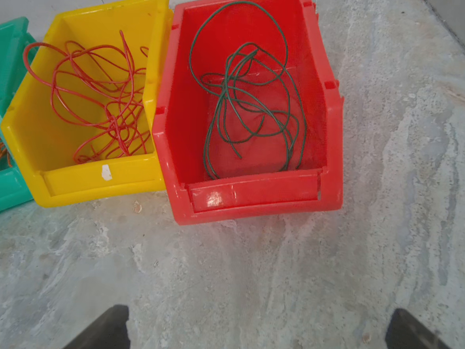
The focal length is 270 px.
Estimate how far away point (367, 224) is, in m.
0.21
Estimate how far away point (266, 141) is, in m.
0.26
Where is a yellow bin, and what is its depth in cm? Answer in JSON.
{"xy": [99, 183], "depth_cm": 21.8}
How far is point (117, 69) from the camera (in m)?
0.32
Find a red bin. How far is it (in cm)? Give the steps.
Pixel: (256, 196)
Edge pixels: (155, 112), (339, 94)
Size in the image = √((339 - 155)² + (112 - 94)²) = 185 px
Real size ≈ 12.5 cm
Distance = focal length × real size / size in the image = 270 × 12.5 / 185 = 18.2 cm
